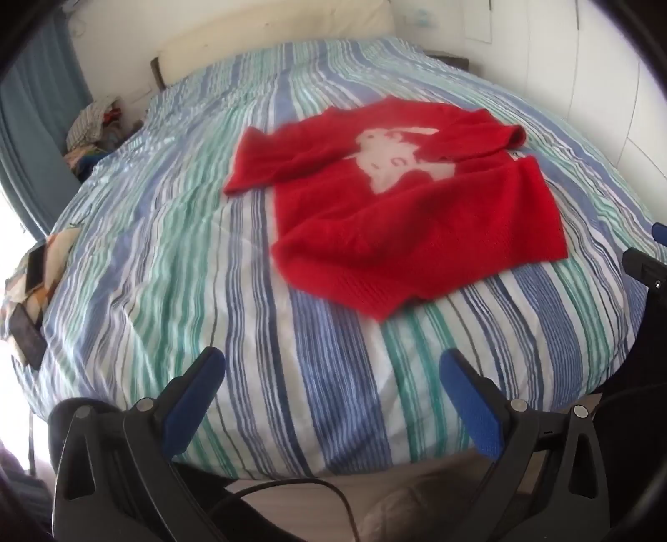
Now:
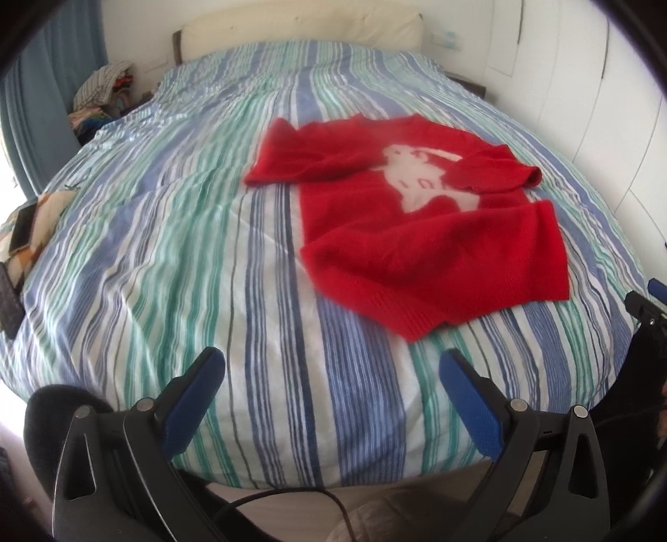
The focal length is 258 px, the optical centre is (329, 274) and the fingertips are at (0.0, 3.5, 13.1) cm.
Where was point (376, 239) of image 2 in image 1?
[339, 224]
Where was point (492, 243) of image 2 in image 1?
[470, 210]
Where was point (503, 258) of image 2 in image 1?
[484, 223]
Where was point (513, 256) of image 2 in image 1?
[494, 219]
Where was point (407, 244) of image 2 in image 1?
[371, 225]
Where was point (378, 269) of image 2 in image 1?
[343, 254]
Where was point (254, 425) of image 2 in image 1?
[237, 415]
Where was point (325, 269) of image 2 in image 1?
[291, 261]
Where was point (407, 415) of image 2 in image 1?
[380, 397]
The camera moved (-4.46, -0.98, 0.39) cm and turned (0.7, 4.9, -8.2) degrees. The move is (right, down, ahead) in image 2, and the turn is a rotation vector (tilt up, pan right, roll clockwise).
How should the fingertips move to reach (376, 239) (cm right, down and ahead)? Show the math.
In image 1: (339, 224)
Lens distortion: small
With the camera's turn undone = (339, 224) rotated by (-0.7, -4.9, 8.2) degrees = (324, 228)
Parallax in x = 324 − 376 = -52 px
Pixels from centre = 324 − 329 = -5 px
Depth = (focal length × move right − pixels from centre × move ahead) ÷ parallax = (258 × (-4.46) − (-5) × 0.39) ÷ (-52) = (-1150.68 − (-1.95)) ÷ (-52) = -1148.73 ÷ (-52) = 22.1 cm
Right of the camera = (x − centre x) × depth ÷ focal length = (376 − 329) × 22.1 ÷ 258 = 4.0 cm
Down from the camera = (y − centre y) × depth ÷ focal length = (239 − 274) × 22.1 ÷ 258 = -3.0 cm
From the fingertips = (right, down, depth) − fingertips = (4.0, -3.0, 22.1) − (0.0, 3.5, 13.1) = (4.0, -6.5, 9.0) cm
Would closing now pinch that exact spot? no
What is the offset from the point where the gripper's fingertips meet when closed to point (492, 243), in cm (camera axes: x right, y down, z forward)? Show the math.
In image 1: (470, 210)
Lens distortion: too large to triangulate
Depth ≈ 23.3 cm
Right of the camera ≈ 17.3 cm
Down from the camera ≈ -3.2 cm
From the fingertips = (right, down, depth) − fingertips = (17.3, -3.2, 23.3) − (0.0, 3.5, 13.1) = (17.3, -6.7, 10.2) cm
Would closing now pinch that exact spot? no
